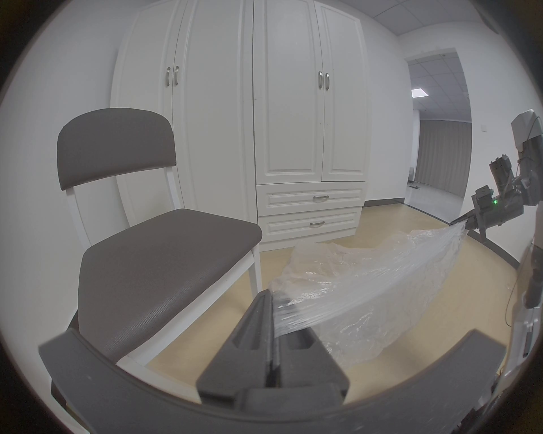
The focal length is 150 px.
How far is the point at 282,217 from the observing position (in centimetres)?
88.6

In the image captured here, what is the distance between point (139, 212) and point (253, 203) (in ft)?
2.203

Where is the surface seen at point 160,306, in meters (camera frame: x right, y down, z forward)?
(-0.134, 0.108, 0.134)

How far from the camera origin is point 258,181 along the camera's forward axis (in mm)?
768

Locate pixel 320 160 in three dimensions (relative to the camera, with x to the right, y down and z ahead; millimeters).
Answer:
(284, -335, 799)

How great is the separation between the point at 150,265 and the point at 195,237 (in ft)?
0.361

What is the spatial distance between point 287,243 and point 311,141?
66.0 cm

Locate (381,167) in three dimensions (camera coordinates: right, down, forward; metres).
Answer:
(1.440, -0.654, 1.569)

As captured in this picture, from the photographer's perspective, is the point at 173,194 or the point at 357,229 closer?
the point at 173,194

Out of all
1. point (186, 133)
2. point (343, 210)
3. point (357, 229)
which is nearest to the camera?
point (186, 133)

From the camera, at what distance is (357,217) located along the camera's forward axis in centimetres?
103.7

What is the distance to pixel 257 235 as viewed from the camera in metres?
0.317

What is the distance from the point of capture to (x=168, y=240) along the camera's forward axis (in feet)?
0.904

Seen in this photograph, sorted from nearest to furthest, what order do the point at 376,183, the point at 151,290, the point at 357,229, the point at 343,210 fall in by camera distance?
the point at 151,290, the point at 343,210, the point at 357,229, the point at 376,183

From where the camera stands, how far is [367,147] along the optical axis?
82.9cm

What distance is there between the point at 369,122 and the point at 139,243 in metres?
1.289

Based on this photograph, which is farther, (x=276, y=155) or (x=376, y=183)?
(x=376, y=183)

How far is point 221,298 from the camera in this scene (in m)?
0.618

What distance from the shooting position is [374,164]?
60.12 inches

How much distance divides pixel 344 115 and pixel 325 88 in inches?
7.69

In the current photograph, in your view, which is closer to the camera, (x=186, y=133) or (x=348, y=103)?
(x=186, y=133)

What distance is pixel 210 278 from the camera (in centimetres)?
20.4

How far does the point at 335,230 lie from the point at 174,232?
101.4cm
